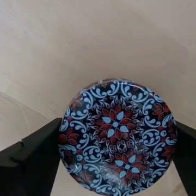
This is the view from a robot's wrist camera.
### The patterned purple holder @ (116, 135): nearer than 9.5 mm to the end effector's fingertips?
no

